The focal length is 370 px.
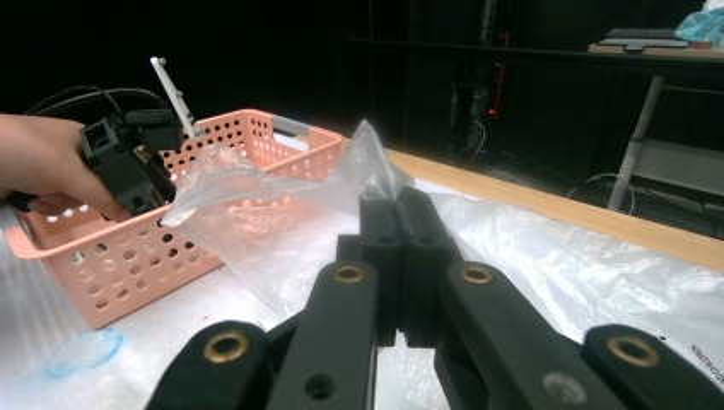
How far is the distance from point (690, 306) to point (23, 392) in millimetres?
461

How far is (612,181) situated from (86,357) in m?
1.779

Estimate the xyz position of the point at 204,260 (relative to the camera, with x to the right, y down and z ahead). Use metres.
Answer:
(-0.142, 0.050, 0.334)

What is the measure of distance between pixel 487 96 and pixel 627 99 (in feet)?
2.219

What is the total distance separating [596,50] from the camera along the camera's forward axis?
100.2 cm

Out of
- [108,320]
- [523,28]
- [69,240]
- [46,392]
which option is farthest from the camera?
[523,28]

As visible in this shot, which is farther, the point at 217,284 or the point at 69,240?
the point at 69,240

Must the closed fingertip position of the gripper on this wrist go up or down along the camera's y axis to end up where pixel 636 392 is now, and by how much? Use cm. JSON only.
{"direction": "down", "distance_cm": 1.9}

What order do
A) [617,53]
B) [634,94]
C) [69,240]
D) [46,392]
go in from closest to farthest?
[46,392] < [69,240] < [617,53] < [634,94]

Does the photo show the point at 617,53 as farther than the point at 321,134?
Yes

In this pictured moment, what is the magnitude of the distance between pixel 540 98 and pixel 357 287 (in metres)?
1.961

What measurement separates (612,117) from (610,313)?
1.531 m

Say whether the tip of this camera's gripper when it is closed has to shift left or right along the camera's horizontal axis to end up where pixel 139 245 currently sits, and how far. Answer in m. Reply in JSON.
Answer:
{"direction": "left", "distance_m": 0.182}

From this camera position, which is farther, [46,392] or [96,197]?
[96,197]

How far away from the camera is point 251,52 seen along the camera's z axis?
117.1 cm

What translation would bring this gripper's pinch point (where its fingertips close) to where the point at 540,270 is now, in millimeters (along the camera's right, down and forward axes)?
(133, 46, 182)

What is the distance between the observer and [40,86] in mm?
743

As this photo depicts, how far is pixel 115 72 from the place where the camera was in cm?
85.1

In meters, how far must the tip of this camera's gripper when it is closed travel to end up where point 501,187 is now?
0.419

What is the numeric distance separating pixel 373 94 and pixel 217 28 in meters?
0.721

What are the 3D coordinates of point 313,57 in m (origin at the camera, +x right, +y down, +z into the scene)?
(-0.183, -0.564, 1.415)

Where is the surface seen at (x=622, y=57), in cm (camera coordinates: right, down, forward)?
(61.1, -34.6, 86.2)

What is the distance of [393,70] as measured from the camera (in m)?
1.568

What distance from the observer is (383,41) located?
1299 millimetres

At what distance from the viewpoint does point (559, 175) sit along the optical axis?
1.751 m

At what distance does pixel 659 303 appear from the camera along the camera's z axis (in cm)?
26.2

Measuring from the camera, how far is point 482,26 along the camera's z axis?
1806mm
